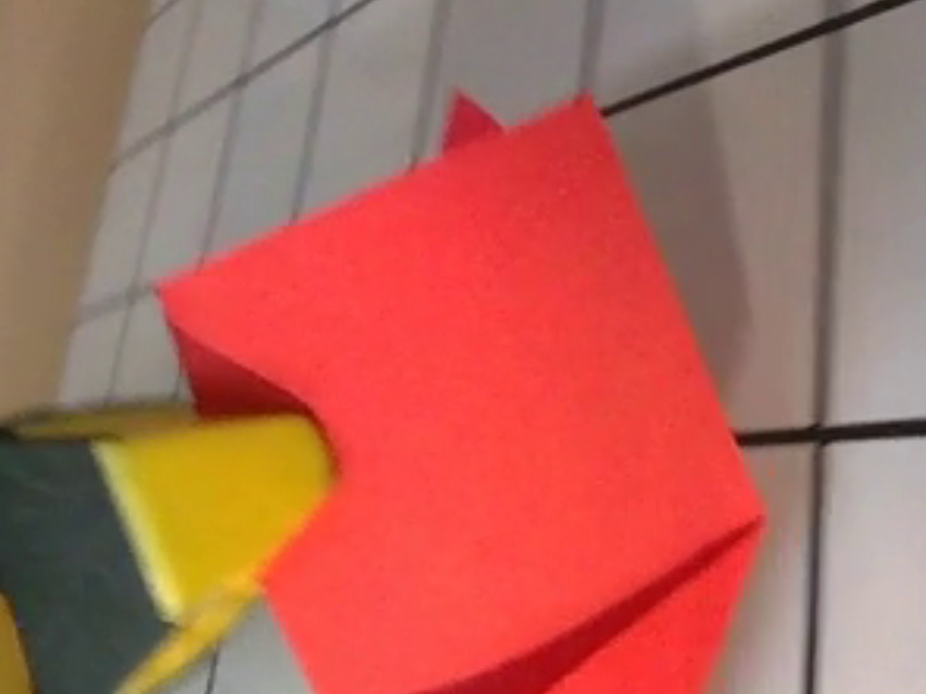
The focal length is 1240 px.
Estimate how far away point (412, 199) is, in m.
0.234
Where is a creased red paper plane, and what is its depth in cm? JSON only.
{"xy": [506, 598], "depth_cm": 23.4}
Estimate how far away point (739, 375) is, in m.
0.296
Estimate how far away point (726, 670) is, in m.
0.272
